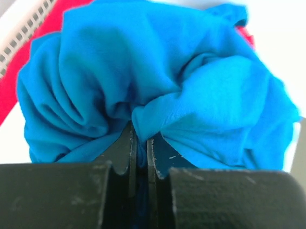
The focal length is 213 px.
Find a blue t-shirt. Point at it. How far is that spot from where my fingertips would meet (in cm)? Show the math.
Where the fingertips would meet: at (142, 126), depth ≈ 14.9 cm
Blue t-shirt: at (144, 66), depth ≈ 12.4 cm
Ahead = object depth - fingertip depth = 12.4 - 14.9 = -2.5 cm
Right of the fingertips ≈ 0.1 cm
Down from the fingertips ≈ -3.8 cm
Total distance = √(ahead² + right² + down²) = √((-2.5)² + 0.1² + (-3.8)²) = 4.5 cm
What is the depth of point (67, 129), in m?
0.13
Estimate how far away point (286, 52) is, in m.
0.27
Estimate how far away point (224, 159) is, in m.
0.14
